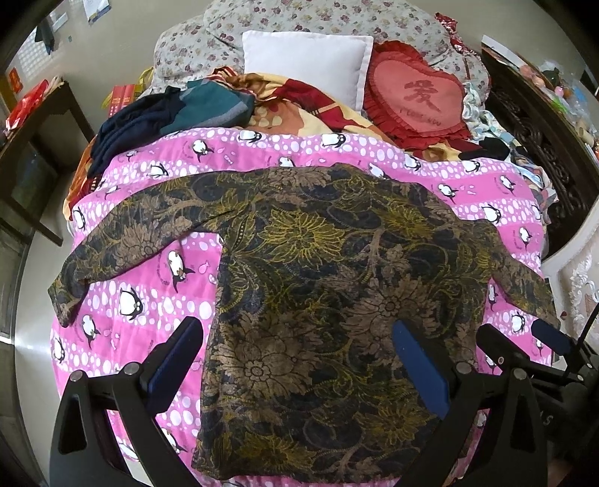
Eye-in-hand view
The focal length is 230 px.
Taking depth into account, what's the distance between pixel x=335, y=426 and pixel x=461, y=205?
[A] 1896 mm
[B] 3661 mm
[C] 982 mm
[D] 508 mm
D
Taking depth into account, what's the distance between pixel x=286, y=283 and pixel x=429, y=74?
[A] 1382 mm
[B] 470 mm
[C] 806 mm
C
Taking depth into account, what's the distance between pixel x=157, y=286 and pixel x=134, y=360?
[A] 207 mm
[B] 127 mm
B
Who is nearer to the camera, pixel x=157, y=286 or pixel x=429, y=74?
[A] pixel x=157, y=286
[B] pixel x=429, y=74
A
